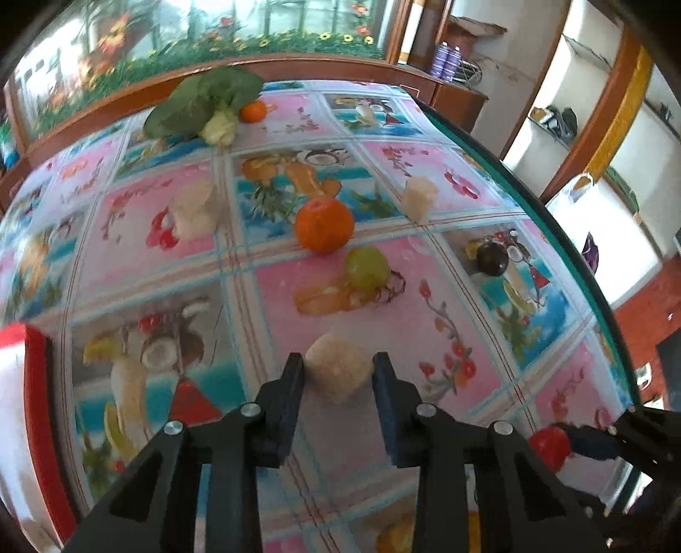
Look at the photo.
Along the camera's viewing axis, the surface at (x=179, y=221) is 14.4 centimetres out.
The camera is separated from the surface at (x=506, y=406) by 12.9 centimetres.
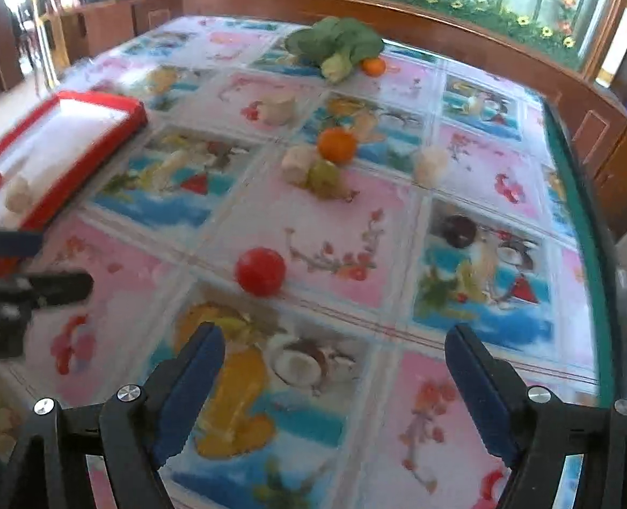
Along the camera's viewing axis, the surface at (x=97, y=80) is 39.0 centimetres out.
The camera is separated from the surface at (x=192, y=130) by 31.2 centimetres.
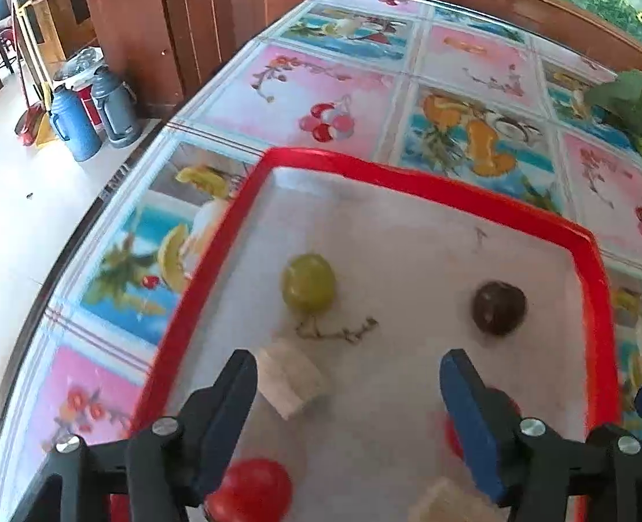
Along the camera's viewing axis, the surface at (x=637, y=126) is 24.4 centimetres out.
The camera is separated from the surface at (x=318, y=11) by 34.7 centimetres.
